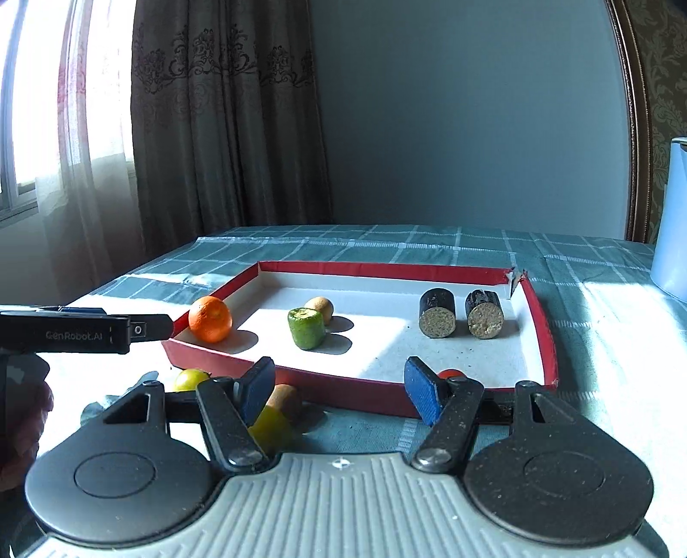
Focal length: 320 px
depth from camera for the spot at (440, 325)
(1) 26.8 centimeters
(2) 14.2 centimeters
Answer: 1
I'd like the distance from the camera to the spot at (449, 444).
(1) 6.0 centimeters
(2) 1.9 centimeters
(3) 1.1 centimeters
(4) 3.4 centimeters
Answer: 1
hey which is further back, the spot at (492, 413) or the spot at (85, 358)
(1) the spot at (492, 413)
(2) the spot at (85, 358)
Answer: 2
farther from camera: the spot at (386, 87) than the spot at (126, 362)?
(1) No
(2) Yes
Answer: 2
